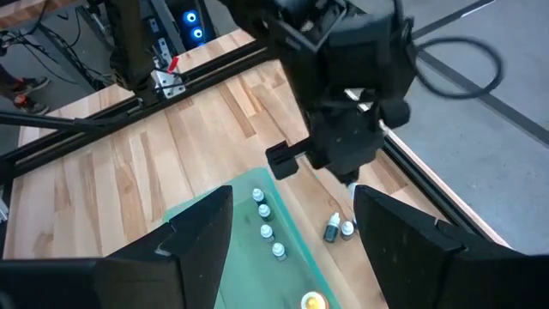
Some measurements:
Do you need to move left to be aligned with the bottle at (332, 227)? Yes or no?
no
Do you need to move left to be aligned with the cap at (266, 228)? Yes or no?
yes
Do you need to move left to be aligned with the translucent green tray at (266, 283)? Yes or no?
yes
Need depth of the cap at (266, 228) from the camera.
429 mm
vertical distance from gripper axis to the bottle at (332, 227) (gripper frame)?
207 mm down
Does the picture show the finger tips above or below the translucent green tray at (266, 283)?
above
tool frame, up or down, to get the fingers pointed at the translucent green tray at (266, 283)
down
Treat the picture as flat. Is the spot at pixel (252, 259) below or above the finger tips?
below
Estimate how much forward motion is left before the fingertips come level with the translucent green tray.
230 mm
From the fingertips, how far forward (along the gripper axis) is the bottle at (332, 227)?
270 mm
